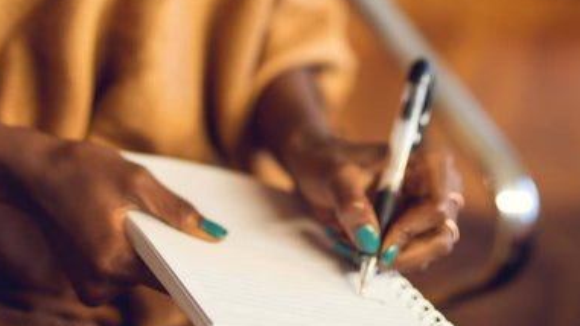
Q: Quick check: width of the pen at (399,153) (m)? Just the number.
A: 0.011
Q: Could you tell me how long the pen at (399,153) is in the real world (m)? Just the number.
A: 0.142
